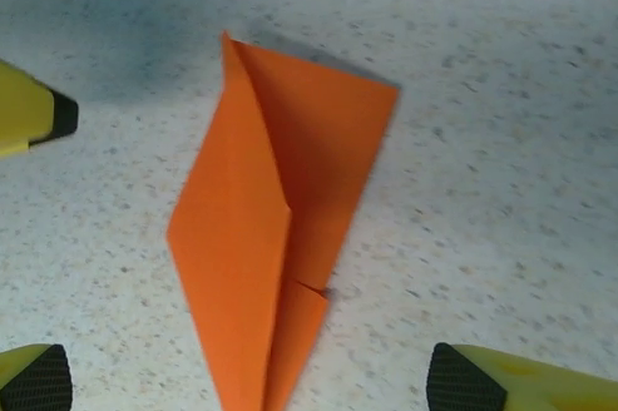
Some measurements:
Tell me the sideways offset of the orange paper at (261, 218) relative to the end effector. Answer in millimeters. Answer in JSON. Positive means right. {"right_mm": 6}
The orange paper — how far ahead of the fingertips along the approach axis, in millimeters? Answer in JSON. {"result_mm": 113}
